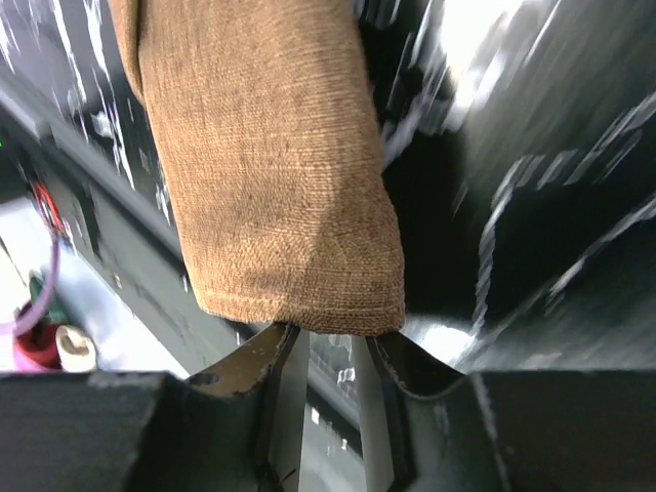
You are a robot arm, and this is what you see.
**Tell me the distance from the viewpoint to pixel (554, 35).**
7.6 centimeters.

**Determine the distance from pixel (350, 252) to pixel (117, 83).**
15.9 centimeters.

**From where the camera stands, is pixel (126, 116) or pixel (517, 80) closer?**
Pixel (517, 80).

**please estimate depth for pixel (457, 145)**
9.8 centimeters.

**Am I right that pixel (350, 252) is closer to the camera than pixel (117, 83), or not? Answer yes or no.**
Yes.

